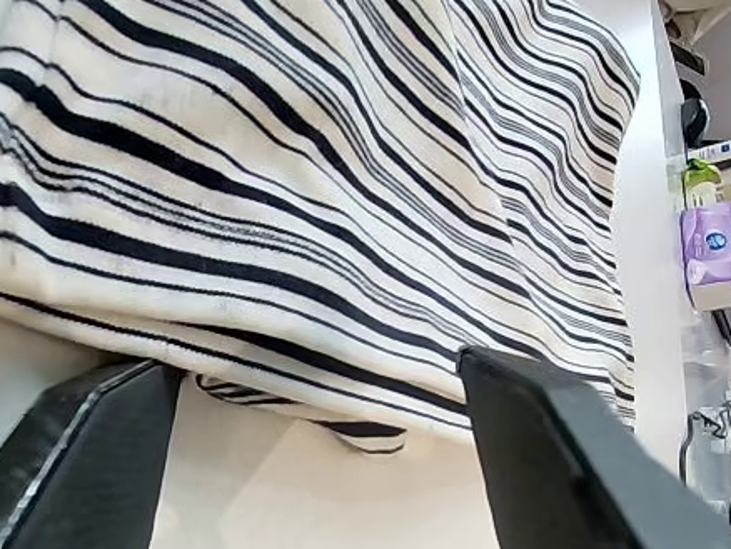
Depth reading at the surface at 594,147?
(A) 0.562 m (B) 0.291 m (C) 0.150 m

(B)

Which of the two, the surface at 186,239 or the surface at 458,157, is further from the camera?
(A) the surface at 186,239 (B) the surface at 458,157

(B)

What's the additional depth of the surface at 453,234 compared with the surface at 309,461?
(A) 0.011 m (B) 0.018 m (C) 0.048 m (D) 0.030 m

(C)

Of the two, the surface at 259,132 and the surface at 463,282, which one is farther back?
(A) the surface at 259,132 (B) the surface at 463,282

(B)

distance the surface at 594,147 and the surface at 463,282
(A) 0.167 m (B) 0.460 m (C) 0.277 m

(A)

